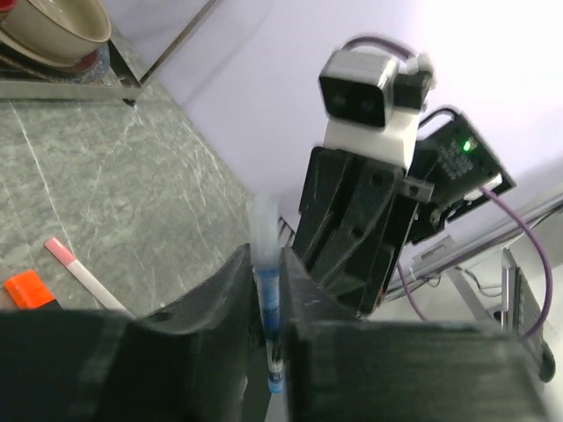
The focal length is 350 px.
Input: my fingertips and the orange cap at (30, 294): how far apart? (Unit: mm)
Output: Approximately 249 mm.
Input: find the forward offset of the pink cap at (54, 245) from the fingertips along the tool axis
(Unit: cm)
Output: Approximately 10.5 cm.
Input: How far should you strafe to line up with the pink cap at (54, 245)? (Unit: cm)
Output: Left 21.9 cm.
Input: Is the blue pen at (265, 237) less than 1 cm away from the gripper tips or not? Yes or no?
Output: No.
